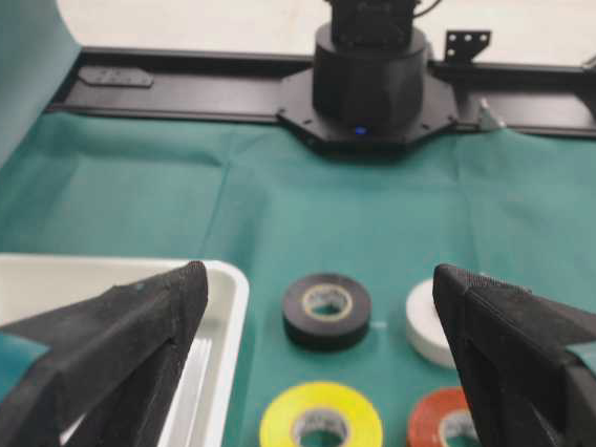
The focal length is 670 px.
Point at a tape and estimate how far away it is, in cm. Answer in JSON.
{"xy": [309, 409], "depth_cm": 42.8}
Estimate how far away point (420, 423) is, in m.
0.421
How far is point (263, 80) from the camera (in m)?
0.867
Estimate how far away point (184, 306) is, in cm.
14.6
